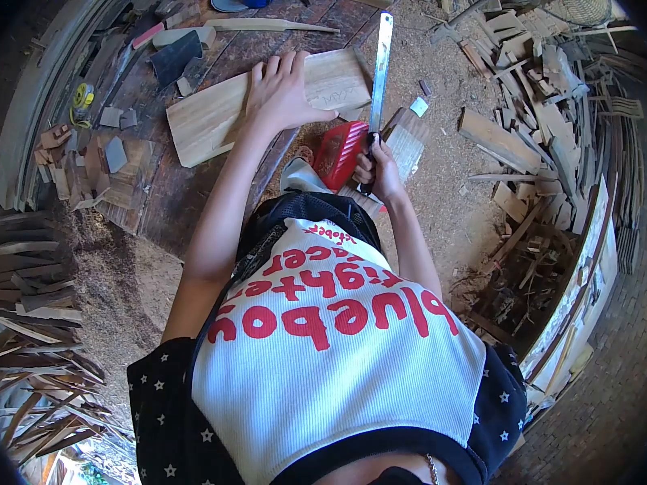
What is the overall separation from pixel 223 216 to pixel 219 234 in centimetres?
2.2

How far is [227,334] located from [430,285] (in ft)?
1.07

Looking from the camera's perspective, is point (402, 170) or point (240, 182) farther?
point (402, 170)

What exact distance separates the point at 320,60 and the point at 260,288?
0.33 metres

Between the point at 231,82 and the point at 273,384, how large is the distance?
1.204ft

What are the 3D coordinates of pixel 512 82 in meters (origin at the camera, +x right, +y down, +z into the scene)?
(1.434, -1.227, 1.162)

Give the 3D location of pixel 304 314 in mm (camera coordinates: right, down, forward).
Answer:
(-14, 54, 181)

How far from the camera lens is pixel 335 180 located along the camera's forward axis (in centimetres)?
80.9

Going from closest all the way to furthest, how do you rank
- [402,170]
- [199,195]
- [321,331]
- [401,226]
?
[321,331]
[199,195]
[401,226]
[402,170]

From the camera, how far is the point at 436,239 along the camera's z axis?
1.40 meters

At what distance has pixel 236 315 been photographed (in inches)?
6.70

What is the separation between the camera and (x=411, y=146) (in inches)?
27.84

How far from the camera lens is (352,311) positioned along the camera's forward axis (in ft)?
0.61

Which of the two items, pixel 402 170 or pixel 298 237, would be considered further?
pixel 402 170

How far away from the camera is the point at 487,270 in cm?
149.6

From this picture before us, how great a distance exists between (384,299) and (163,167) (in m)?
0.38

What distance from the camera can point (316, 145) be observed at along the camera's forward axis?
1.23 metres

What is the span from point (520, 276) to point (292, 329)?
6.674ft

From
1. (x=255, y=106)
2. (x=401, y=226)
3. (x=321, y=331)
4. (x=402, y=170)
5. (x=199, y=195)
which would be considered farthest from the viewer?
(x=402, y=170)

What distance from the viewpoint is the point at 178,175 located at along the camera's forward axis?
1.100 ft

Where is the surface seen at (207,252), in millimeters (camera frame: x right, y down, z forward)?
(-136, 11, 268)

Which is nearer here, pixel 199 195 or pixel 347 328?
pixel 347 328

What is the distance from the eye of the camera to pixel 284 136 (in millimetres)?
352
